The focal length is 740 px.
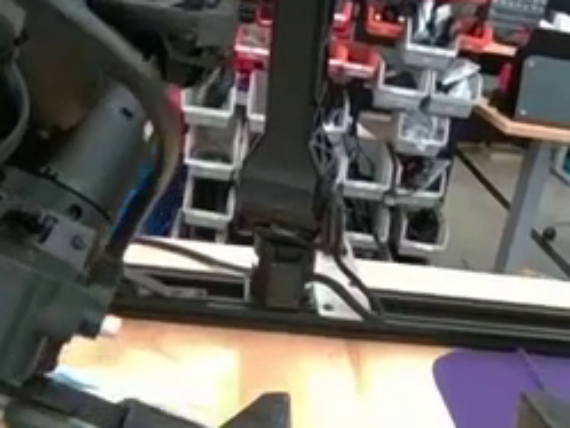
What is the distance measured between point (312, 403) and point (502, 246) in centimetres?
234.7

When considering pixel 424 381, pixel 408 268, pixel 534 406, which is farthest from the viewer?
pixel 408 268

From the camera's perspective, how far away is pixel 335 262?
0.689 m

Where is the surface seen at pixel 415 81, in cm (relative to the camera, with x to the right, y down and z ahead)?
(38.1, -37.9, 217.2)

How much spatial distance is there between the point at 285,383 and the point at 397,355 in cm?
11.8

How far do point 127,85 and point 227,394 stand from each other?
1.170ft

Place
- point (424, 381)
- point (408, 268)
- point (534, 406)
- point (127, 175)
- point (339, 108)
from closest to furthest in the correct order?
point (534, 406), point (127, 175), point (424, 381), point (408, 268), point (339, 108)

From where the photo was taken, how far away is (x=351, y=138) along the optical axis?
2240mm

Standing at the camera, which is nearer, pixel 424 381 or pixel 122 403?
pixel 122 403

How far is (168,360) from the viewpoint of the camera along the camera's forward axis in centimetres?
58.2

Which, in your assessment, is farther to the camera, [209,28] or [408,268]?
[408,268]

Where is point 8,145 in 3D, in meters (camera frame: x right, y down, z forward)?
(-0.088, -0.021, 0.243)

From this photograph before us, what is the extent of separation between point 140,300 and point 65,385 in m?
0.375

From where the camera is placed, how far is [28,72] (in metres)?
0.235

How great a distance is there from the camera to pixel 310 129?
58.9 cm

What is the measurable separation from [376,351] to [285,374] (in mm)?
98

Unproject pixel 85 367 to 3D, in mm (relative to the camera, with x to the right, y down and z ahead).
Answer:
(-149, 116, 555)

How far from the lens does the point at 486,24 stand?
2.220 metres

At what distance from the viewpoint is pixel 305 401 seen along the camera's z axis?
55.2 cm

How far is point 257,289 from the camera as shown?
65.4 cm

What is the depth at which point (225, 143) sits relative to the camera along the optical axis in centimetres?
229.6

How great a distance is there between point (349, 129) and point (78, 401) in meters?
2.010

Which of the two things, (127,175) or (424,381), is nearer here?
(127,175)
